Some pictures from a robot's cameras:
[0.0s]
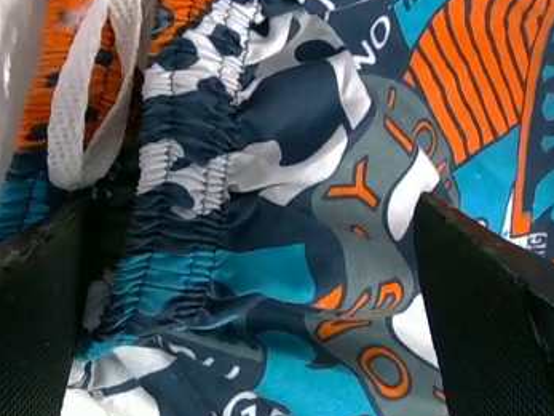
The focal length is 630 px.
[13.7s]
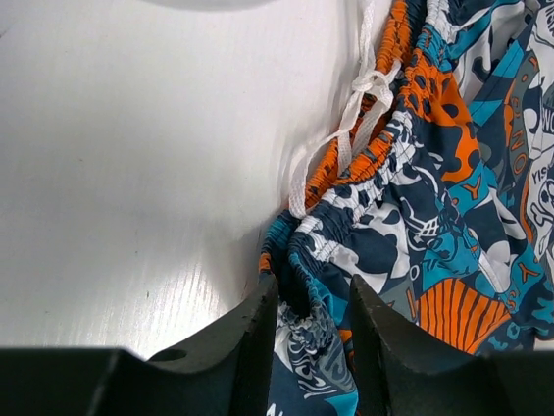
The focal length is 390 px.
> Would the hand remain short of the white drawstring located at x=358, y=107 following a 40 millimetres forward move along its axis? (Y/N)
Y
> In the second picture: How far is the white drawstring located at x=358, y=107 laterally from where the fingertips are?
23 millimetres to the right
